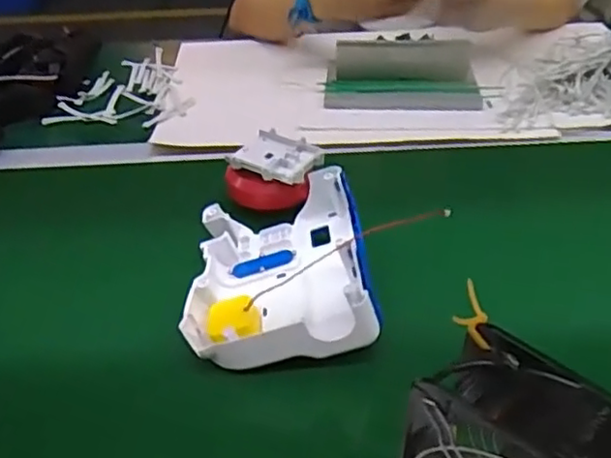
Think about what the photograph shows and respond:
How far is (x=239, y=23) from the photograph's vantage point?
40.97 inches

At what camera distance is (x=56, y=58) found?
0.812m

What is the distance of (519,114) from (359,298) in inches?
16.74

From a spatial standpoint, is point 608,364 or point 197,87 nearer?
point 197,87

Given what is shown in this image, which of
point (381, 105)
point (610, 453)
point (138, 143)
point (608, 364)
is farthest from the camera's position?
point (608, 364)

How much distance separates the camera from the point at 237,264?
57.2cm

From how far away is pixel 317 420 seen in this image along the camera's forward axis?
0.894 meters

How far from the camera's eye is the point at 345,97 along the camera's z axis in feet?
2.732

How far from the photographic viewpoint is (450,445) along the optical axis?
30.5 cm

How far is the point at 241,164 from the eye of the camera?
0.634 m

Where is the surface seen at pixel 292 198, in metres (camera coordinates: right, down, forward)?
(-0.012, -0.030, 0.628)

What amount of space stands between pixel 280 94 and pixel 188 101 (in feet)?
0.390

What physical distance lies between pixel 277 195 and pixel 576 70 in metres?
0.441

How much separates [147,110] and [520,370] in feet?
2.042

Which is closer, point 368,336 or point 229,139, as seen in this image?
point 368,336

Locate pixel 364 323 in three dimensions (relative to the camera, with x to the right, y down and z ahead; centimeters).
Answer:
(4.2, 6.8, 46.9)

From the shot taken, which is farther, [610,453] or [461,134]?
[461,134]

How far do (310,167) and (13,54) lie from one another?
50.1 centimetres

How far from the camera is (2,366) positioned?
894mm

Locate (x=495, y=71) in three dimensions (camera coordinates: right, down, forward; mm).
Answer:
(254, -212, 882)

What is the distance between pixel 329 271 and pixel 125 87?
1.556ft

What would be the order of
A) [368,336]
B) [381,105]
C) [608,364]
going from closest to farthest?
1. [368,336]
2. [381,105]
3. [608,364]

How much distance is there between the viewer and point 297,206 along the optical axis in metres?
0.632
